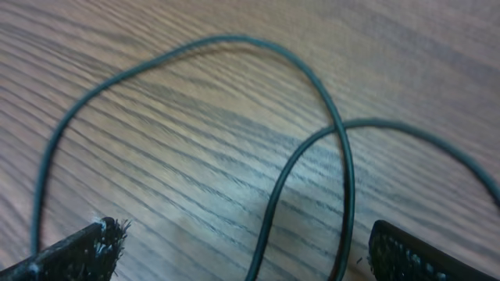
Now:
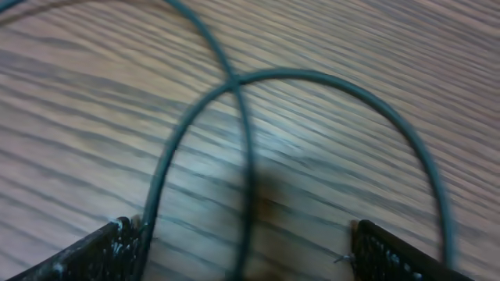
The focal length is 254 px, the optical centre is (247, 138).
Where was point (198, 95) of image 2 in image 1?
[308, 134]
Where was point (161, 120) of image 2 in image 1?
[277, 150]
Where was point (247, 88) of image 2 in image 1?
[348, 132]
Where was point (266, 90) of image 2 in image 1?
[364, 135]
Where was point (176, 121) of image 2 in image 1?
[290, 152]
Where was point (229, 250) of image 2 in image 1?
[330, 261]
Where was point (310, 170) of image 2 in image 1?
[399, 205]
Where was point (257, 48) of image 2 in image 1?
[356, 99]
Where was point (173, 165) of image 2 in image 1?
[286, 187]
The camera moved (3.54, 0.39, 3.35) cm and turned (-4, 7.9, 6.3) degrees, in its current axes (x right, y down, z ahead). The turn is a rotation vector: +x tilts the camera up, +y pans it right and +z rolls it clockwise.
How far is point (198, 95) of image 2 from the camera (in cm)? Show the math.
In image 1: (308, 134)
Lens distortion: small
Corrected for the turn = (308, 134) rotated by (4, -7.9, -6.3) degrees = (270, 112)
Shift in x = 270 − 198 = 72 px
Pixels from centre = 270 − 247 = 23 px
Depth = (focal length × move right − pixels from centre × move ahead) ÷ shift = (254 × 3.54 − 23 × 3.35) ÷ 72 = (899.16 − 77.05) ÷ 72 = 822.11 ÷ 72 = 11.4 cm
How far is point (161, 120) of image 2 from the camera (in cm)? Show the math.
In image 1: (277, 150)
Lens distortion: small
Corrected for the turn = (277, 150) rotated by (4, -7.9, -6.3) degrees = (242, 131)
Shift in x = 242 − 161 = 81 px
Pixels from centre = 242 − 247 = -5 px
Depth = (focal length × move right − pixels from centre × move ahead) ÷ shift = (254 × 3.54 − (-5) × 3.35) ÷ 81 = (899.16 − (-16.75)) ÷ 81 = 915.91 ÷ 81 = 11.3 cm
